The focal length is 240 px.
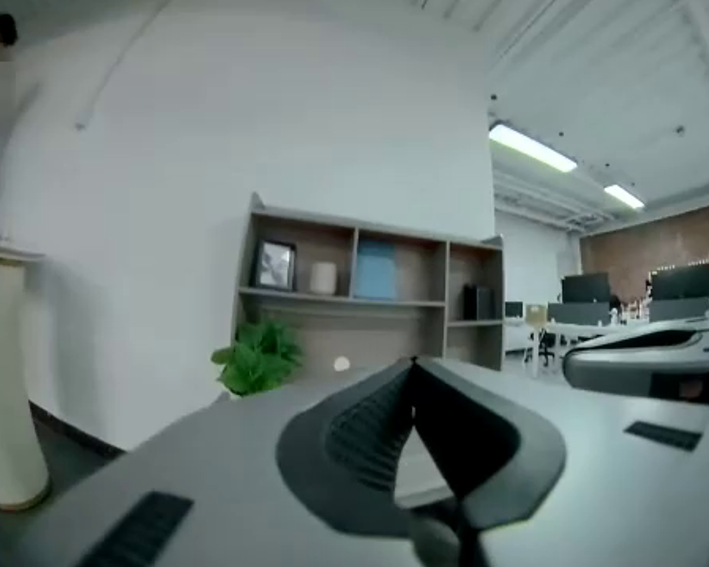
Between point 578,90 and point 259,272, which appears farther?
point 578,90

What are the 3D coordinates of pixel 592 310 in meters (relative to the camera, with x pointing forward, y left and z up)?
(1.740, -2.410, -0.404)

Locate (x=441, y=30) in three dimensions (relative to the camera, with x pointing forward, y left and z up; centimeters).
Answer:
(91.5, -46.6, 158.0)

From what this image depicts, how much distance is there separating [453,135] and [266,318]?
3.569 feet

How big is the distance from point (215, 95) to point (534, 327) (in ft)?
11.755

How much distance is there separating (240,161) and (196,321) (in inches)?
21.92

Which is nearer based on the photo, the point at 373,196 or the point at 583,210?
the point at 373,196

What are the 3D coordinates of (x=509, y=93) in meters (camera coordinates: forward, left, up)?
(1.418, -1.343, 1.699)

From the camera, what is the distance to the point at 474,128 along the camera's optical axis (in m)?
0.921

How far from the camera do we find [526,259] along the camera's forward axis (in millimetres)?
3810

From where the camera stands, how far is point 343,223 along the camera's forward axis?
69.1 cm

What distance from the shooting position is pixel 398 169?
85.3 centimetres

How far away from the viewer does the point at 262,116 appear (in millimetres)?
774

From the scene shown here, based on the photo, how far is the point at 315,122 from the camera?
0.803 meters

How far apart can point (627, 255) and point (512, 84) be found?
14.431 ft

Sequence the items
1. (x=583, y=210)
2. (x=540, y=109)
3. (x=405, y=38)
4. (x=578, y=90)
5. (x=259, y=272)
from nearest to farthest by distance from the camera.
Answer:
(x=259, y=272)
(x=405, y=38)
(x=578, y=90)
(x=540, y=109)
(x=583, y=210)

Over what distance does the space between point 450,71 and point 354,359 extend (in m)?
1.492

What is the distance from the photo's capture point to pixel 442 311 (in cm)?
74.8

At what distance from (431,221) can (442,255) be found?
0.183 meters

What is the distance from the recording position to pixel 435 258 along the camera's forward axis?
2.678 ft

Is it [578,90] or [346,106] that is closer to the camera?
[346,106]

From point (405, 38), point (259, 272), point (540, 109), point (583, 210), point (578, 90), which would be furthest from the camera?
point (583, 210)

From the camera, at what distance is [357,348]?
818 mm
